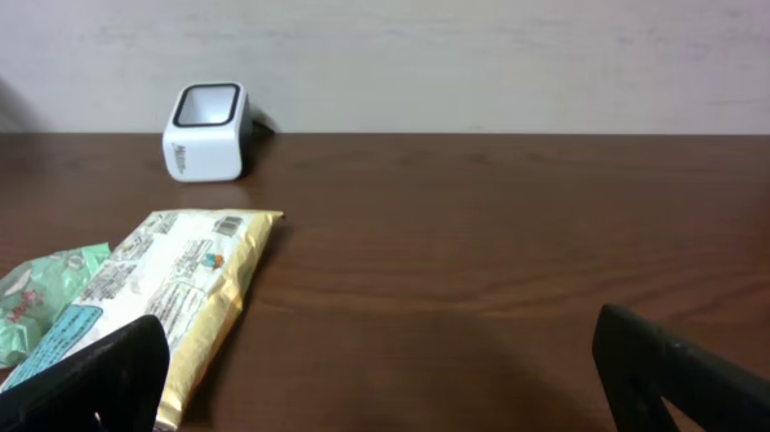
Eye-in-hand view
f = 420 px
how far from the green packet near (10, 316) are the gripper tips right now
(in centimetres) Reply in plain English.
The gap between the jaw tips and the green packet near (10, 316) is about 30.1 cm.
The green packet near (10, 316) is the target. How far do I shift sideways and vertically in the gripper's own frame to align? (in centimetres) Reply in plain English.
To center the green packet near (10, 316) on the tool axis, the gripper moves 24.0 cm left and 11.4 cm down.
